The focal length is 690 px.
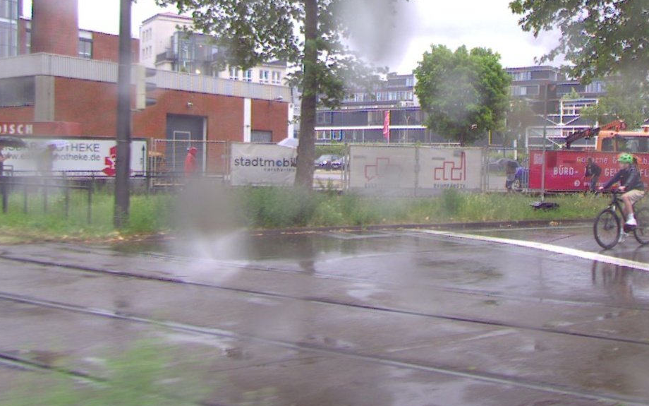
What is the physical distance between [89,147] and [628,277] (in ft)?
58.0

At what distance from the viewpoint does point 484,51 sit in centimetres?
4864

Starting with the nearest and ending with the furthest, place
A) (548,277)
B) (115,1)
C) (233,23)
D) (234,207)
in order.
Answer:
(548,277) → (115,1) → (234,207) → (233,23)

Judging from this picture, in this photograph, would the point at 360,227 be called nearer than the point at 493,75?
Yes

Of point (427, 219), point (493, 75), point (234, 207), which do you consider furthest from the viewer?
point (493, 75)

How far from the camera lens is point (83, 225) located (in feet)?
42.7

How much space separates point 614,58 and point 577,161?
4114 millimetres

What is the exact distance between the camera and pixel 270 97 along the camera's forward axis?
37.8 metres

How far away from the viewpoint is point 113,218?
1316 centimetres

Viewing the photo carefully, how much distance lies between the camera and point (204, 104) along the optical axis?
34.0 metres

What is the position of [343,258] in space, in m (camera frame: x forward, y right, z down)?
(15.86, 0.45, 1.20)

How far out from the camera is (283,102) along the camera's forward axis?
38654 millimetres

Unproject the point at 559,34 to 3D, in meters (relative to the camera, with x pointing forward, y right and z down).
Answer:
(21.44, 7.43, -5.10)

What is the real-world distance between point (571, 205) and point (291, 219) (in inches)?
346

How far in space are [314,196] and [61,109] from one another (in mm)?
16835

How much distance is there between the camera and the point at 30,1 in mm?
54880

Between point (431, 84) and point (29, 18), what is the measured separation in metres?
32.1

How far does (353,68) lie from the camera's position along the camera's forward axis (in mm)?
17540

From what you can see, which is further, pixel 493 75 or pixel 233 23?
pixel 493 75

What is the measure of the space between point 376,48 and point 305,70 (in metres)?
1.89

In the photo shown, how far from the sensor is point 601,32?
73.0 ft

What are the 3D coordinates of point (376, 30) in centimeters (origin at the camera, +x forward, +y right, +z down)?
(2144, 165, -518)

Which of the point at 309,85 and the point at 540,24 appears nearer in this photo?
the point at 309,85
